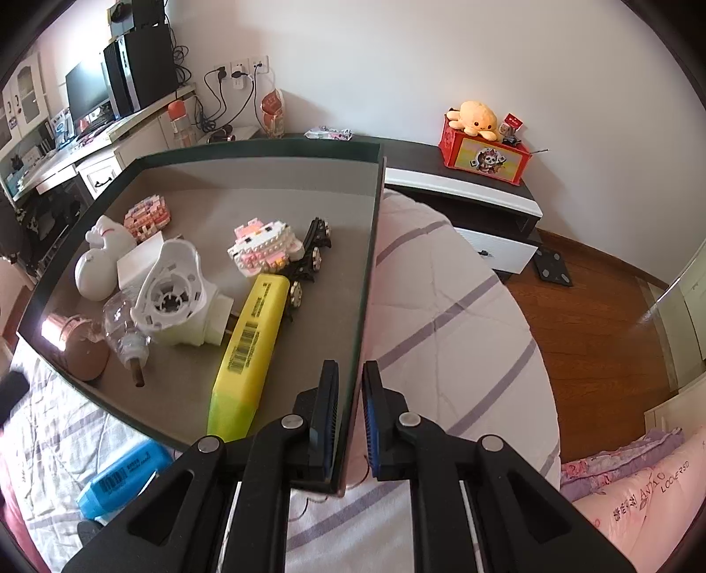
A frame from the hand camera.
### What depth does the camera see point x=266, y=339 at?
13.9 centimeters

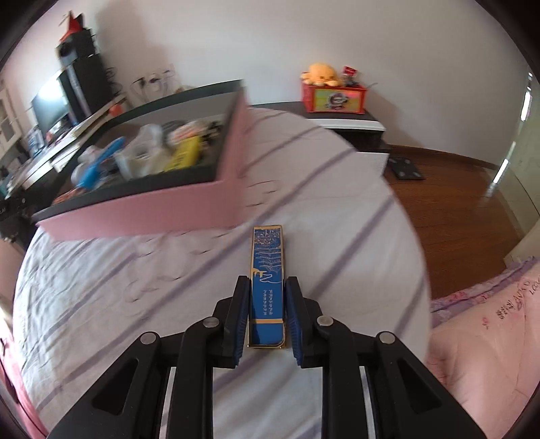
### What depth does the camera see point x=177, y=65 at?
83.5 centimeters

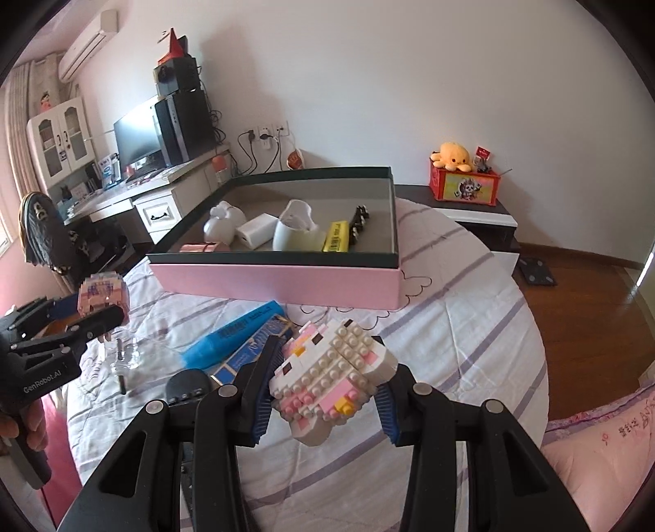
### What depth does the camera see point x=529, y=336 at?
16.7 centimeters

